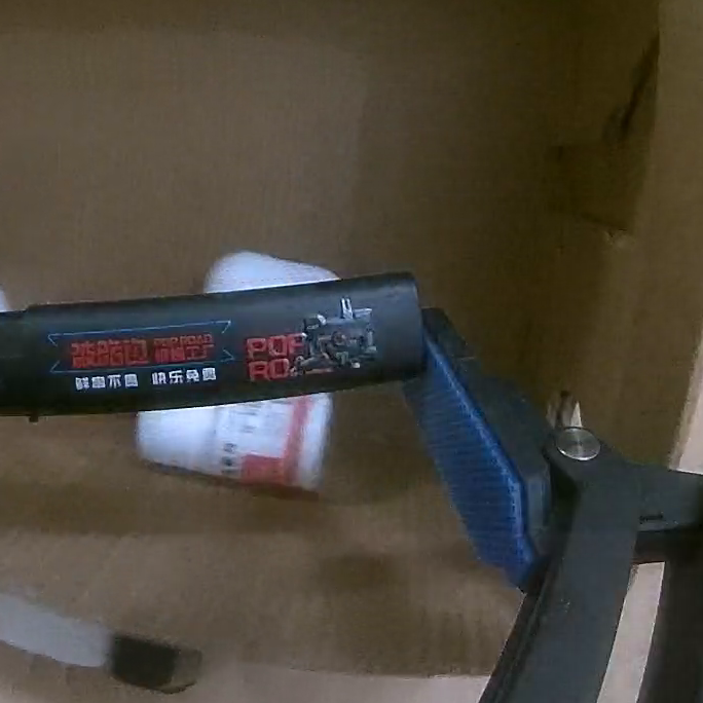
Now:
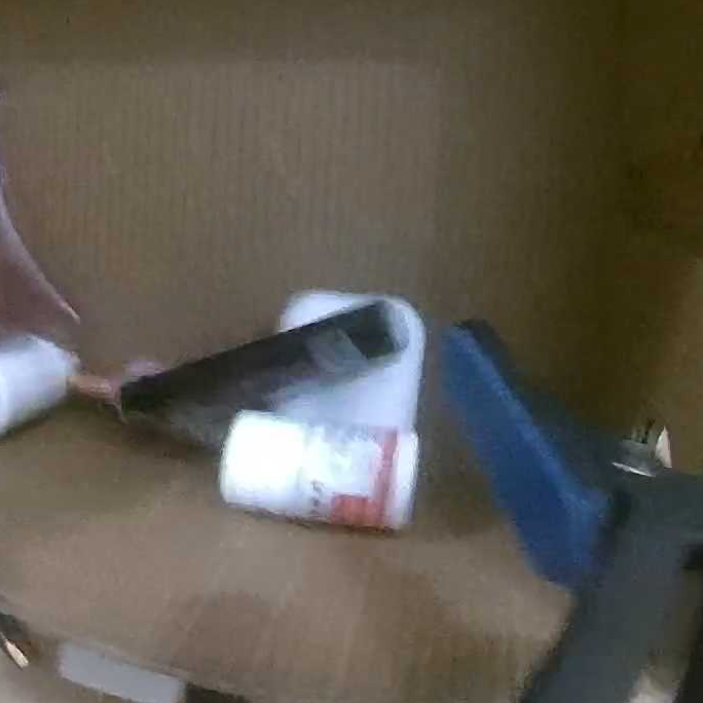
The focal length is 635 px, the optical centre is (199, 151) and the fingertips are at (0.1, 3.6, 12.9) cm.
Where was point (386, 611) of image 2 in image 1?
[307, 571]
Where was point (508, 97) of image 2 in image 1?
[440, 80]
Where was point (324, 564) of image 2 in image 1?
[243, 524]
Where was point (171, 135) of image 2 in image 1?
[114, 110]
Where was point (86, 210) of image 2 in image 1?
[28, 182]
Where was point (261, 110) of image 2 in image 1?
[203, 88]
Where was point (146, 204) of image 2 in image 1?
[87, 173]
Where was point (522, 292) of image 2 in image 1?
[451, 268]
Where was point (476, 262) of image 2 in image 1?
[405, 237]
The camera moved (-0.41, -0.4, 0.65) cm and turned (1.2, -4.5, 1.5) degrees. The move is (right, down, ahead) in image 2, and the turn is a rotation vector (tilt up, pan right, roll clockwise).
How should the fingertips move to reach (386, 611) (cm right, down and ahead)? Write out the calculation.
In image 1: (307, 571)
Lens distortion: too large to triangulate
Depth ~ 10.4 cm
Right of the camera ~ 4.0 cm
Down from the camera ~ 9.7 cm
Offset = (right, down, depth) - fingertips = (4.0, 9.7, 10.4) - (0.1, 3.6, 12.9) = (3.9, 6.1, -2.5) cm
Between the fingers? no
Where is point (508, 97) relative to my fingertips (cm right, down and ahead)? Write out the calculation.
In image 1: (440, 80)
Lens distortion: too large to triangulate
Depth ~ 16.2 cm
Right of the camera ~ 8.6 cm
Down from the camera ~ -1.5 cm
Offset = (right, down, depth) - fingertips = (8.6, -1.5, 16.2) - (0.1, 3.6, 12.9) = (8.5, -5.1, 3.3) cm
Between the fingers? no
